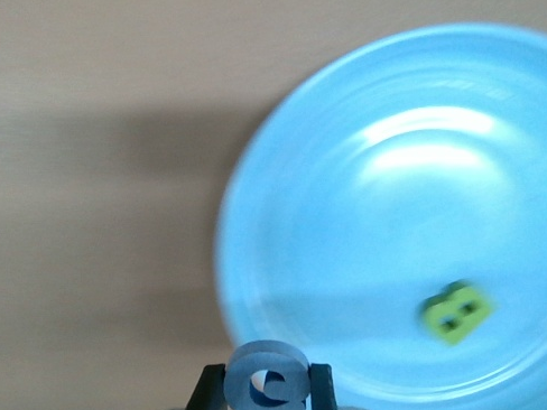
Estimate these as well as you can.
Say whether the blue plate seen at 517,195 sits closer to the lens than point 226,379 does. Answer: no
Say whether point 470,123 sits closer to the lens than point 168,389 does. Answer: yes
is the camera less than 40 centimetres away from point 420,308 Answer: yes
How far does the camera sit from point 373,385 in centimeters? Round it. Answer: 21 centimetres
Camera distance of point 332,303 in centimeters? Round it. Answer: 21 centimetres
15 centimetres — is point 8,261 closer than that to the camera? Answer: no
